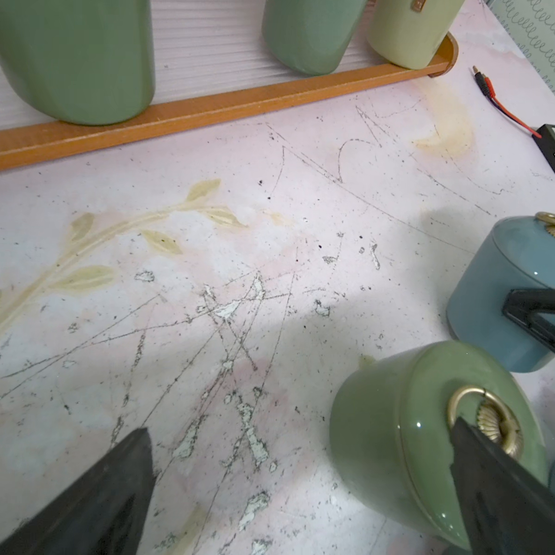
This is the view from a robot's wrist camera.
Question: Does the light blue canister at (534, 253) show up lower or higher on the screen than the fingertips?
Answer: higher

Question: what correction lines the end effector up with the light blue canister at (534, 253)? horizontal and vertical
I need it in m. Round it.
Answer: right: 0.13 metres, up: 0.01 metres

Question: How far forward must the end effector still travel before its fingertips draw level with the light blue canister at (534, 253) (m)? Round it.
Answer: about 0.10 metres

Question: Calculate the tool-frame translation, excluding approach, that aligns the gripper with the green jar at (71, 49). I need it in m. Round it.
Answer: left: 0.11 metres, up: 0.11 metres

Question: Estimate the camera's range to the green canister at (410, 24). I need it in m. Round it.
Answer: about 0.30 metres

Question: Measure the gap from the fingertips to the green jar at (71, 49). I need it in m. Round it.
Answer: about 0.19 metres

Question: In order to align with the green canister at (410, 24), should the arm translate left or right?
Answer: right

